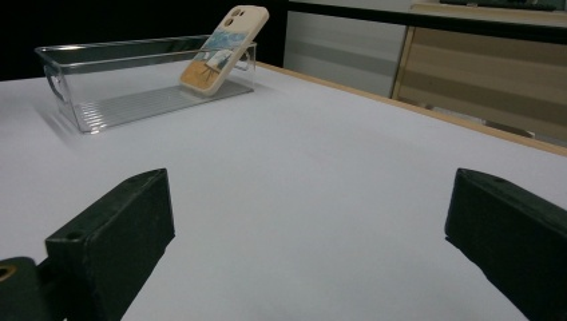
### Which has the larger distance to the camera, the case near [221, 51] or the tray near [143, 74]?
the case

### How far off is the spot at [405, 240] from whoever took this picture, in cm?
20.3 cm

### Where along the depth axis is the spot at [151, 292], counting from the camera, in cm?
16.0 cm

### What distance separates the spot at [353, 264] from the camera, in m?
0.183 m

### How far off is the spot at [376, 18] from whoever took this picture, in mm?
1119 mm

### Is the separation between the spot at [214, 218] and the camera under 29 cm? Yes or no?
yes

